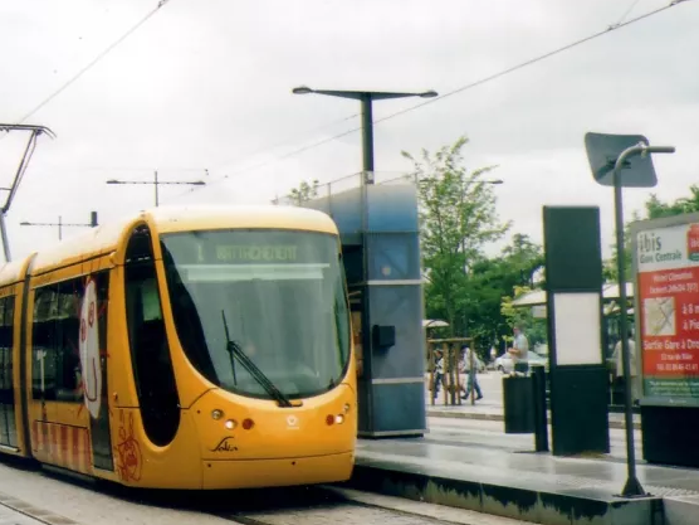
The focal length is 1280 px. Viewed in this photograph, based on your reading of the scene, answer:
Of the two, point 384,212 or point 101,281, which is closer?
point 101,281

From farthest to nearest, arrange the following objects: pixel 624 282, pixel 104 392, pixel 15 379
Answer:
pixel 15 379 → pixel 104 392 → pixel 624 282

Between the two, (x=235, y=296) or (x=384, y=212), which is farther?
(x=384, y=212)

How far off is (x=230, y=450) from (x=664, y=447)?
16.3 ft

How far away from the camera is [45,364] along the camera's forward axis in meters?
16.7

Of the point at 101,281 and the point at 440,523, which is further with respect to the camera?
the point at 101,281

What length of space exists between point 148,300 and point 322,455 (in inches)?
93.5

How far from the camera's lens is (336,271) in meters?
13.6

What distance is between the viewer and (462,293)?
1403 inches

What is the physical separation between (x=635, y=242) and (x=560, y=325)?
180 centimetres

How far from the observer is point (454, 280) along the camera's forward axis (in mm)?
35969

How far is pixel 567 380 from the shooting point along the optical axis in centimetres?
1609

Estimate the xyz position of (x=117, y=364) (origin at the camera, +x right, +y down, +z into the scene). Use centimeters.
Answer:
(-246, 108, 1353)

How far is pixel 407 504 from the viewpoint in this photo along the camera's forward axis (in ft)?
44.9

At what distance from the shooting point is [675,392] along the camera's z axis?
13.9 meters

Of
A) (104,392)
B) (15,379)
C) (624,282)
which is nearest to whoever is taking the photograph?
(624,282)

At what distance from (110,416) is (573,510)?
5.35 metres

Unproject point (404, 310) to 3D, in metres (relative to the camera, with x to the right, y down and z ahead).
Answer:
(0.85, 0.75, 19.99)

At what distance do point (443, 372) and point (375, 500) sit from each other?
2310cm

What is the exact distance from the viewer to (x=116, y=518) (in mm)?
12830

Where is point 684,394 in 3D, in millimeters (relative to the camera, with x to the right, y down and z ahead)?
(3605, 1421, 13822)

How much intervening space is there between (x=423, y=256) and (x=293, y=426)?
25.5 m

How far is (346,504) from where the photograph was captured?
1384 cm
